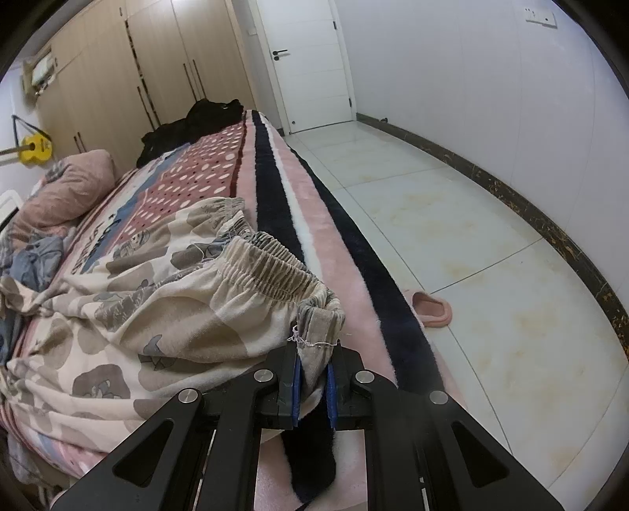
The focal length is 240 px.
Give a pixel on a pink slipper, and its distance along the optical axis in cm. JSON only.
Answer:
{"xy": [430, 309], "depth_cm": 64.7}

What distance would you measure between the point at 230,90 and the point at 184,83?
0.41 metres

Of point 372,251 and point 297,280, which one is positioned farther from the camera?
point 372,251

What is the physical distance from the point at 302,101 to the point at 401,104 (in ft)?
3.85

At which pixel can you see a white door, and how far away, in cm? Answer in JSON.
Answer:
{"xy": [310, 63], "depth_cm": 190.2}

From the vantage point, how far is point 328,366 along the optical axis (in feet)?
0.30

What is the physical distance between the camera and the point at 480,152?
39.69 inches

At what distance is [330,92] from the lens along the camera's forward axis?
7.198ft

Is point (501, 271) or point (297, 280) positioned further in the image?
point (501, 271)

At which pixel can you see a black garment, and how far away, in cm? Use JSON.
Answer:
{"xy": [196, 121], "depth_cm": 81.6}

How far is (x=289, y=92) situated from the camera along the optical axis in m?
2.10

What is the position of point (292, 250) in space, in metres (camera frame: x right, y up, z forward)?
(-0.013, 0.013, 0.185)

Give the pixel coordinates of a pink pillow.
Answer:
[67, 188]

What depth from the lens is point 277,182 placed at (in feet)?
1.01

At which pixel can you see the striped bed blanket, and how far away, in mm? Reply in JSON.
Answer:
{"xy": [275, 188], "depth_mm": 290}

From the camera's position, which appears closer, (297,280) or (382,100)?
(297,280)

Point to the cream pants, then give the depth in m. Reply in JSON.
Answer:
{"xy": [157, 306], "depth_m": 0.128}

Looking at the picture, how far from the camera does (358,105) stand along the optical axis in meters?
2.28

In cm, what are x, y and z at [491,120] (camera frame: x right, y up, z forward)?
(94.4, 76.3, 80.7)

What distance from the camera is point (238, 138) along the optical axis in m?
0.60

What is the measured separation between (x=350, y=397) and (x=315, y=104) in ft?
9.46

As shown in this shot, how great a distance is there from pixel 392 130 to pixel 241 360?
2.30 meters

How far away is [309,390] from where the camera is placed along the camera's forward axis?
0.09 metres
